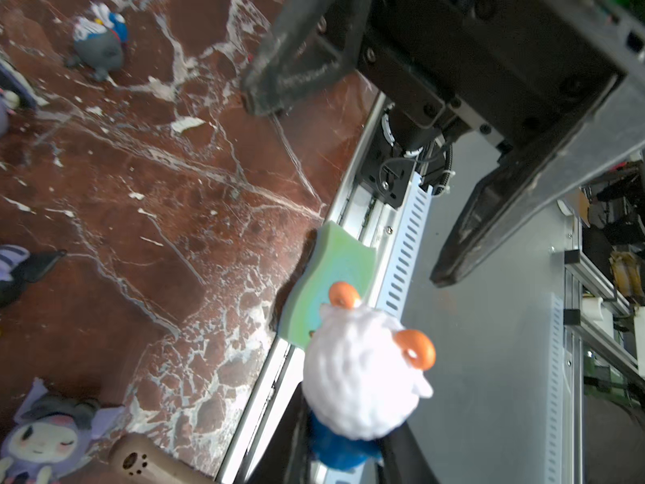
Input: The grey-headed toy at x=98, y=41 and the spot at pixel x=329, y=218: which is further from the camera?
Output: spot at pixel x=329, y=218
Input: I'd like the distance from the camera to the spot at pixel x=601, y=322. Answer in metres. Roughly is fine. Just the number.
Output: 0.55
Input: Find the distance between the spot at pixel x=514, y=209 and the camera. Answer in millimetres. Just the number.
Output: 78
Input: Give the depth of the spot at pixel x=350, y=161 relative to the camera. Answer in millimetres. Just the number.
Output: 327
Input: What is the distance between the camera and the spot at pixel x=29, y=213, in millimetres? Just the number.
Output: 199
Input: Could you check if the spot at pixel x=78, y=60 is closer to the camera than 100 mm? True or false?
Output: False.
